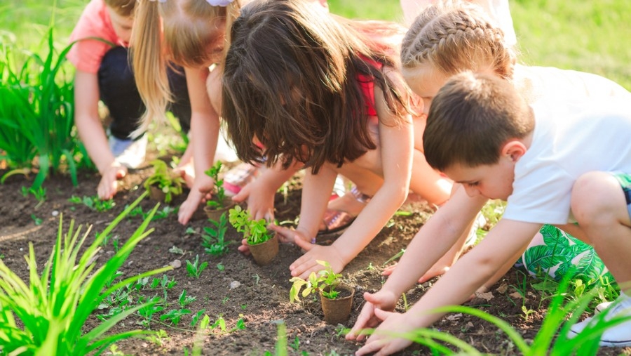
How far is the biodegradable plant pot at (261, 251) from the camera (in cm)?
249.4
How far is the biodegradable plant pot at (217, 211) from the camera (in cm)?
280.7
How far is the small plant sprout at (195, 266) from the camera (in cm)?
245.5
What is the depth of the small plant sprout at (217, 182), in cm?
276.6
